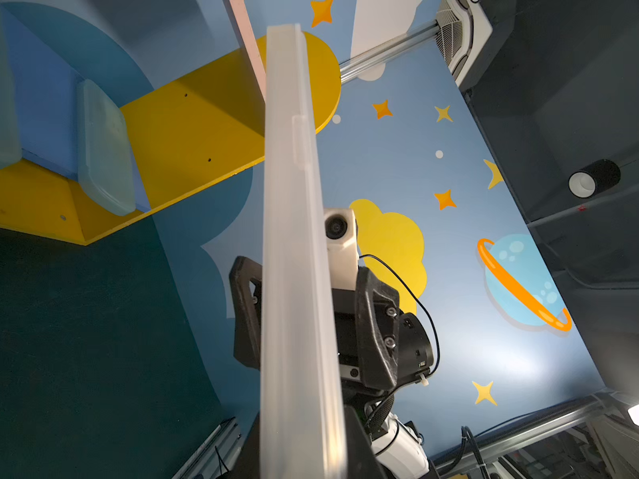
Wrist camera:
- pixel (195, 143) camera range: 0.486 metres
- pixel (195, 143) to pixel (20, 238) dist: 0.284 metres
- pixel (211, 370) distance from pixel (539, 395): 0.872 metres
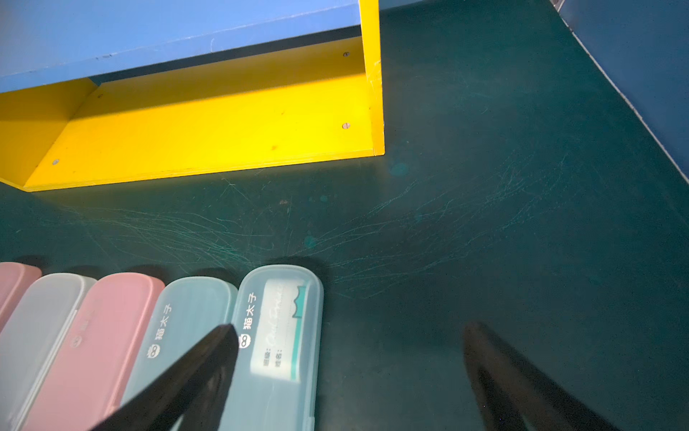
- pixel (571, 176) camera range: 0.233 metres
- pixel (265, 268) to pixel (484, 50) dist: 0.376 metres
- pixel (581, 233) distance from pixel (387, 231): 0.165 metres
